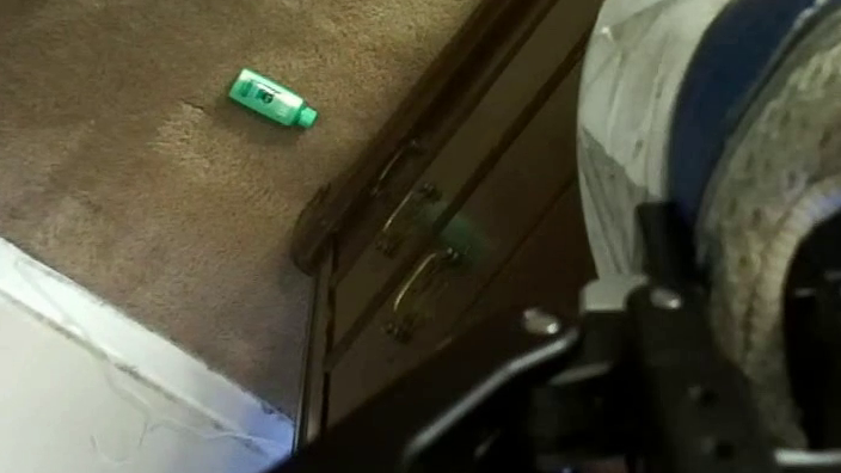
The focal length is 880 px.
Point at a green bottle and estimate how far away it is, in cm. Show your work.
Location: (271, 100)
Edges: (233, 81), (314, 121)
Size in the image = sqrt((314 - 233)**2 + (121 - 81)**2) = 90 px
Physical size ~ 10.3 cm
Depth = focal length * physical size / size in the image = 880 * 10.3 / 90 = 100.7 cm
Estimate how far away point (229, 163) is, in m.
1.055
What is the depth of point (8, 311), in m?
0.964
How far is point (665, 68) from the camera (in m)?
0.167
